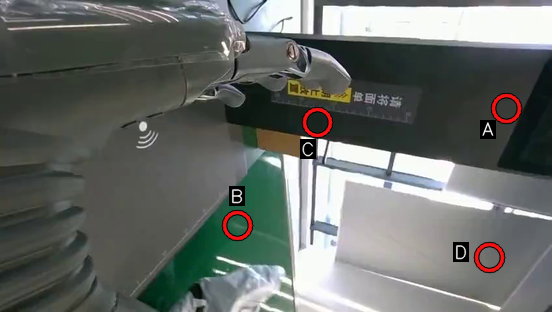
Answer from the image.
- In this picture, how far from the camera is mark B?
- 616 millimeters
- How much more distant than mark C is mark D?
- 1812 millimeters
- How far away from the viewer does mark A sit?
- 297 millimeters
